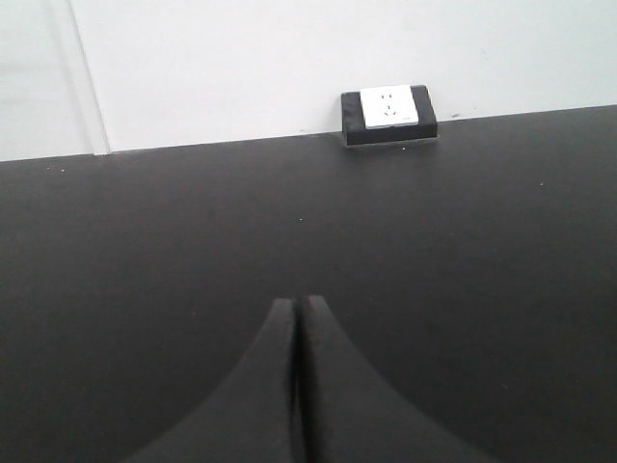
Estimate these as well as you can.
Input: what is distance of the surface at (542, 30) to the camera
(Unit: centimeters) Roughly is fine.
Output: 79 cm
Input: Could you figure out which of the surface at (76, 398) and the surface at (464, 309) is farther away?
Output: the surface at (464, 309)
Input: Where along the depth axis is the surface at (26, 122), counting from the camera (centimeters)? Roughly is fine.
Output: 83 cm
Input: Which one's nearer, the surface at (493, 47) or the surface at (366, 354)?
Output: the surface at (366, 354)
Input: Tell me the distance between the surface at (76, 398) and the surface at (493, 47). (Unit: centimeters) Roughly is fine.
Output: 79 cm
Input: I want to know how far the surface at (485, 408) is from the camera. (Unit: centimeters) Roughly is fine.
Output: 29 cm
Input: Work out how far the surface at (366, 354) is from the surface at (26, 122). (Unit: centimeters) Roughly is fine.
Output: 76 cm
